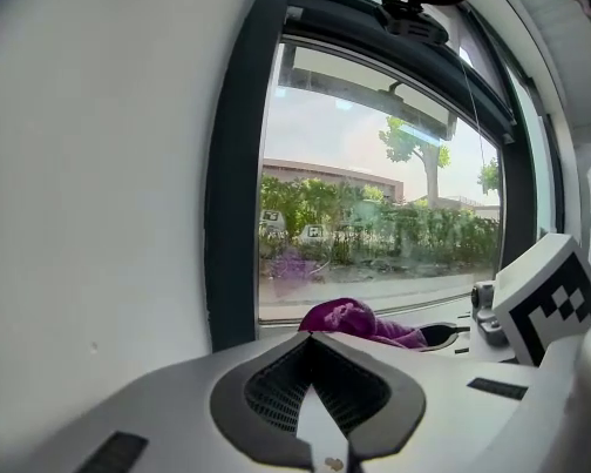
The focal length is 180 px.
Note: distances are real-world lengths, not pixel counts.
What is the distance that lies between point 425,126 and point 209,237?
52.2 centimetres

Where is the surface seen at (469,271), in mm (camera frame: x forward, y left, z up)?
(405, -544, -105)

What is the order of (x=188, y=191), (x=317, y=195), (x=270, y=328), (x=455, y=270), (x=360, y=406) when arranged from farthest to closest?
1. (x=455, y=270)
2. (x=317, y=195)
3. (x=270, y=328)
4. (x=188, y=191)
5. (x=360, y=406)

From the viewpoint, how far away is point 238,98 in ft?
0.442

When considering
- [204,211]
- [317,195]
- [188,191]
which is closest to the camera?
[188,191]

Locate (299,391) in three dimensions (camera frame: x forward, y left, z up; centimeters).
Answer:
(8.2, -0.1, -9.0)

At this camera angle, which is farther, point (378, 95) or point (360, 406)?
point (378, 95)

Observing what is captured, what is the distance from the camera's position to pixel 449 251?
1.252ft

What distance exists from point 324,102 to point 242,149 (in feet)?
0.861

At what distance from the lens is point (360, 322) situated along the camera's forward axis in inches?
5.30

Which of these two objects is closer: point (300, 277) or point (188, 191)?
point (188, 191)

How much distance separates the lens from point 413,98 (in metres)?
0.330

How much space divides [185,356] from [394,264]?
0.386m

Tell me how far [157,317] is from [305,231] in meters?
0.260

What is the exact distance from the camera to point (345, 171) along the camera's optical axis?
31.8cm

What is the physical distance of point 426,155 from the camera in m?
0.350

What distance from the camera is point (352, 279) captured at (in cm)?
33.4

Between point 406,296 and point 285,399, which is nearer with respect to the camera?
point 285,399

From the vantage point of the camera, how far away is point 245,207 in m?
0.141

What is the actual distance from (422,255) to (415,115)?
13.61 inches

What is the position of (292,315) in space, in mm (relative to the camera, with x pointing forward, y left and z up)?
(307, 7, -144)

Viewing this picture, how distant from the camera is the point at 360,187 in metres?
0.326

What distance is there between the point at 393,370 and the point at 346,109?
401 mm
